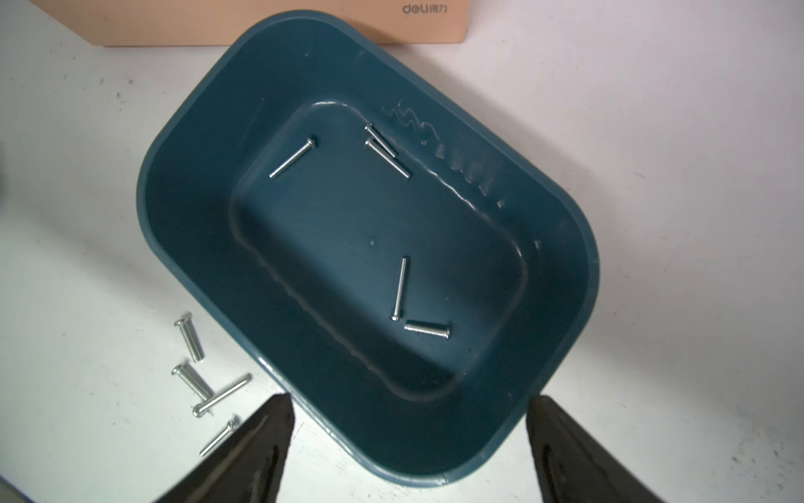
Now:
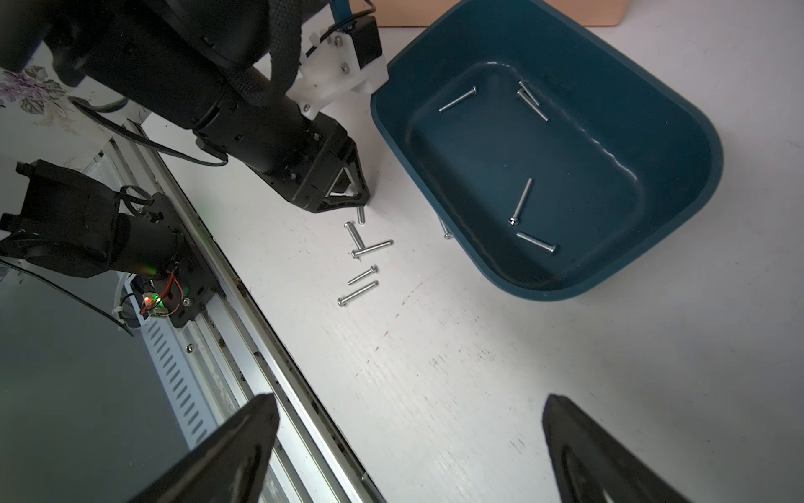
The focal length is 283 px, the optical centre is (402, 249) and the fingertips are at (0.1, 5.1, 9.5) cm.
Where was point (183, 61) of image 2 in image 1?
out of view
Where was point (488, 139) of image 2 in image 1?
[344, 209]
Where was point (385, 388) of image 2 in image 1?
out of view
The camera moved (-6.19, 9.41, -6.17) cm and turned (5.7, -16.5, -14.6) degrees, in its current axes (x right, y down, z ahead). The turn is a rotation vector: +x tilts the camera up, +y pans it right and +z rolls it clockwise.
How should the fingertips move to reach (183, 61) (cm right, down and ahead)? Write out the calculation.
In image 1: out of view, so can't triangulate
Depth by eye: about 14.8 cm
Right of the camera: about -11.6 cm
Down from the camera: about -9.2 cm
Offset = (right, down, depth) - fingertips = (-11.6, -9.2, 14.8) - (0.1, 5.1, 9.5) = (-11.7, -14.3, 5.3) cm
Would the fingertips close on that exact spot? no
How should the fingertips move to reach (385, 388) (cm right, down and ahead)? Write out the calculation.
In image 1: out of view, so can't triangulate
Depth by eye: about 25.8 cm
Right of the camera: about -1.5 cm
Down from the camera: about 11.8 cm
Offset = (right, down, depth) - fingertips = (-1.5, 11.8, 25.8) - (0.1, 5.1, 9.5) = (-1.6, 6.7, 16.3) cm
Would the fingertips close on that exact spot? no
